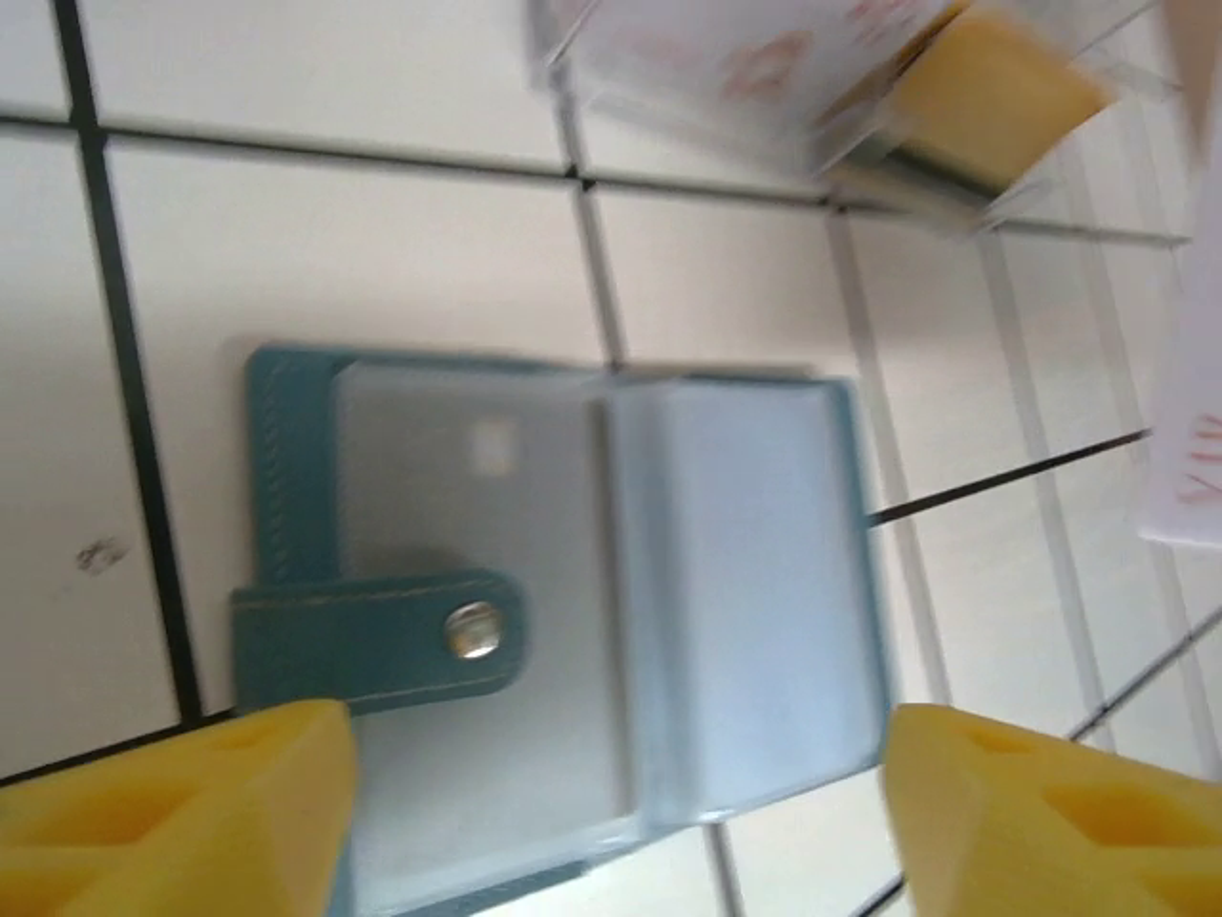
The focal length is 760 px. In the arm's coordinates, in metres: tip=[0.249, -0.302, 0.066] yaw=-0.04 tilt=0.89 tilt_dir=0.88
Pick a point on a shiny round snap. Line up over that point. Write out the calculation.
Shiny round snap: at (472, 629)
Where the gripper would land: (464, 707)
Error right in the picture: about 0.001 m
Error up in the picture: about 0.013 m
Picture right, in the arm's axes = (cos(yaw), sin(yaw)) = (cos(-0.04), sin(-0.04)) = (0.999, -0.040)
Picture up, in the arm's axes = (-sin(yaw), cos(yaw)) = (0.040, 0.999)
Move = error right * picture right + error up * picture up = 0.001 * (0.999, -0.040) + 0.013 * (0.040, 0.999) = (0.002, 0.013) m
New position = tip + move = (0.249, -0.302) + (0.002, 0.013) = (0.251, -0.289) m
Length of the move = sqrt(0.002^2 + 0.013^2) = 0.013 m
Already lined up (within 0.02 m)? 0.013 < 0.02, so yes
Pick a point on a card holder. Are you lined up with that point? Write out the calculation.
Card holder: at (652, 543)
Where the gripper would land: (464, 707)
Error right in the picture: about 0.045 m
Error up in the picture: about 0.031 m
Picture right, in the arm's axes = (cos(yaw), sin(yaw)) = (cos(-0.04), sin(-0.04)) = (0.999, -0.040)
Picture up, in the arm's axes = (-sin(yaw), cos(yaw)) = (0.040, 0.999)
Move = error right * picture right + error up * picture up = 0.045 * (0.999, -0.040) + 0.031 * (0.040, 0.999) = (0.046, 0.029) m
New position = tip + move = (0.249, -0.302) + (0.046, 0.029) = (0.295, -0.273) m
Length of the move = sqrt(0.046^2 + 0.029^2) = 0.054 m
Lined up (within 0.02 m)? 0.054 >= 0.02, so no
